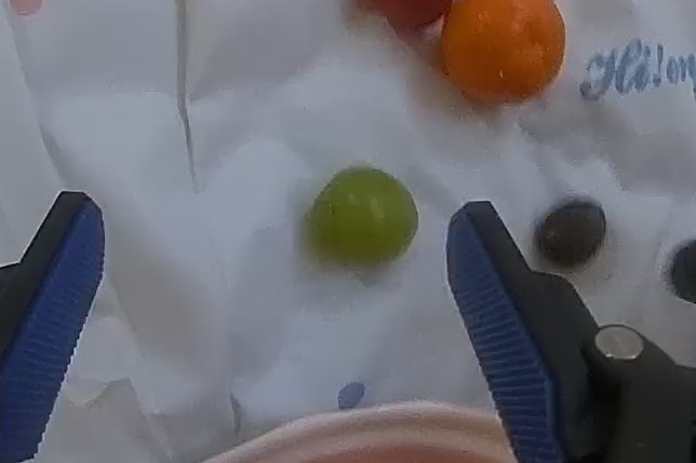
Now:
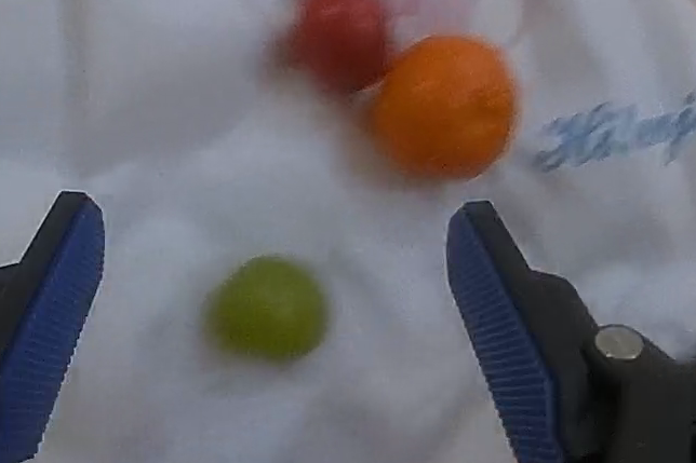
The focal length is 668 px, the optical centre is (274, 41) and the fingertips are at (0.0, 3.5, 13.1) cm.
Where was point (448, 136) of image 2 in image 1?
[504, 66]
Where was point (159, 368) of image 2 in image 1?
[260, 277]
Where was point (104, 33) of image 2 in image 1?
out of view
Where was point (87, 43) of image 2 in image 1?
out of view
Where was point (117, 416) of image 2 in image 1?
[222, 325]
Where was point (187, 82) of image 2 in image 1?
[279, 20]
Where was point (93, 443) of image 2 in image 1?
[199, 353]
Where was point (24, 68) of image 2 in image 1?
[137, 7]
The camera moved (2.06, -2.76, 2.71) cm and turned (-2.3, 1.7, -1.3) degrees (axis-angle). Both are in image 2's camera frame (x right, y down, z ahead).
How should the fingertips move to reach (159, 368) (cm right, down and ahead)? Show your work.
In image 1: (260, 277)
Lens distortion: too large to triangulate
Depth by eye: about 16.6 cm
Right of the camera: about -3.2 cm
Down from the camera: about 9.0 cm
Offset = (right, down, depth) - fingertips = (-3.2, 9.0, 16.6) - (0.0, 3.5, 13.1) = (-3.2, 5.5, 3.5) cm
If I closed now, would that point be between the fingertips? no
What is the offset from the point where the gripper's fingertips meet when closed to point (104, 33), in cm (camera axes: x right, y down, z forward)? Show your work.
In image 1: out of view, so can't triangulate
Depth by eye: about 18.3 cm
Right of the camera = (x - centre x) * depth / focal length = (104 - 274) * 18.3 / 668 = -4.7 cm
Down from the camera = (y - centre y) * depth / focal length = (33 - 41) * 18.3 / 668 = -0.2 cm
Offset = (right, down, depth) - fingertips = (-4.7, -0.2, 18.3) - (0.0, 3.5, 13.1) = (-4.7, -3.7, 5.2) cm
If I closed now, would that point be between the fingertips? no
